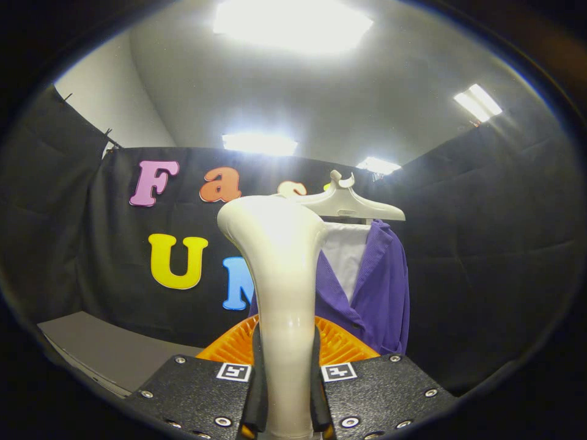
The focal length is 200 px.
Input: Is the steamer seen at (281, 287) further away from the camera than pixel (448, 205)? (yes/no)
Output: No.
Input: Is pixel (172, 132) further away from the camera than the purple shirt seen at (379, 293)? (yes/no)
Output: Yes.
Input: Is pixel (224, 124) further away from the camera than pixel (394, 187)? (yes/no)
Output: Yes.
